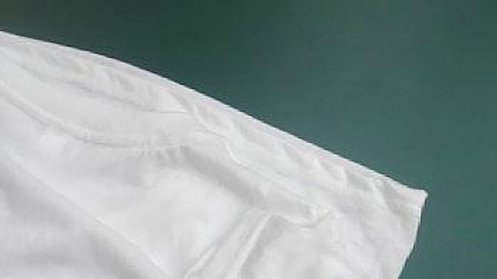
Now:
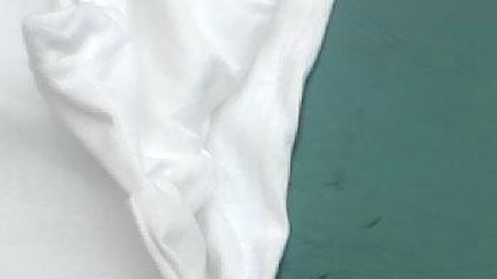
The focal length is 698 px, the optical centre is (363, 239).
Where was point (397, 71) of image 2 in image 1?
out of view
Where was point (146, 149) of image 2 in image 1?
out of view
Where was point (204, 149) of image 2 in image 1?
out of view
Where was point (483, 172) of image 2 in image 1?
out of view
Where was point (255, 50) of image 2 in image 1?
out of view
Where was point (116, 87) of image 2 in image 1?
out of view
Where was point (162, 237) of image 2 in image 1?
out of view
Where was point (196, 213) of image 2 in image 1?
out of view
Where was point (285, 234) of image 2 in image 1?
out of view
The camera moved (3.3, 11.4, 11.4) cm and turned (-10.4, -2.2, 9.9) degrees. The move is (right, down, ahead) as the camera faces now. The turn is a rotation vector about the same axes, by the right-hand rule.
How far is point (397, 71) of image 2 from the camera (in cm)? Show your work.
Match in image 1: out of view, so can't triangulate
Depth by eye ≈ 30.7 cm
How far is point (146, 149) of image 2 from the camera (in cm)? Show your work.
Match in image 1: out of view, so can't triangulate
Depth by eye ≈ 27.8 cm
